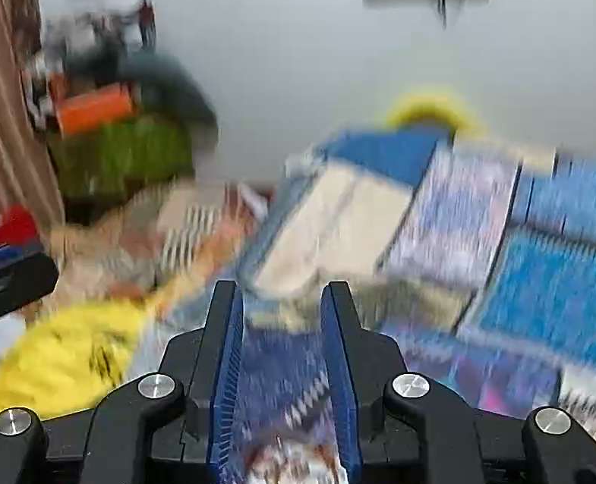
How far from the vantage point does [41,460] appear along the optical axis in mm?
64

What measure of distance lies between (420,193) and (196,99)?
122.4 cm

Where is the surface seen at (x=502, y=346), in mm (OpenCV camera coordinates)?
(217, 116, 460)

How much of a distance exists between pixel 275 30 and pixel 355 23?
31.0 centimetres

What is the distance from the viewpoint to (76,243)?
1089mm

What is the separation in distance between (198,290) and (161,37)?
1486 millimetres

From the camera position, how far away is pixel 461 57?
4.466 ft

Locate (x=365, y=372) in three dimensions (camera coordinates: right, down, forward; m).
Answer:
(0.013, 0.026, 0.090)

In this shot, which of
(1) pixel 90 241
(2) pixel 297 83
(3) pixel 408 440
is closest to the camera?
(3) pixel 408 440

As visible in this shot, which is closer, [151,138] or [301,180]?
[301,180]

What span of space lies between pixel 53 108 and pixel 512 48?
167.2 centimetres

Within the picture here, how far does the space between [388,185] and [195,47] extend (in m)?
1.298

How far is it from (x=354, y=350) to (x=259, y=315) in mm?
494

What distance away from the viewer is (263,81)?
1716mm

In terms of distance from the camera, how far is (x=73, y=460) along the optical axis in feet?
0.213

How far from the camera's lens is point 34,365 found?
57.8 centimetres

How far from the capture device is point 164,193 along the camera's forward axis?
1.340 meters

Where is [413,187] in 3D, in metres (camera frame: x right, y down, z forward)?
(0.207, -0.094, 0.819)

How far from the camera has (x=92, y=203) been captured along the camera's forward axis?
70.69 inches

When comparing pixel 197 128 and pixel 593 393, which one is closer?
pixel 593 393

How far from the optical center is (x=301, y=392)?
17.05 inches

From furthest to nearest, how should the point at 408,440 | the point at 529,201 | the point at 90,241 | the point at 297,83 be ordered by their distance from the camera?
1. the point at 297,83
2. the point at 90,241
3. the point at 529,201
4. the point at 408,440

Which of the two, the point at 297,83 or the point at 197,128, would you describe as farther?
the point at 197,128
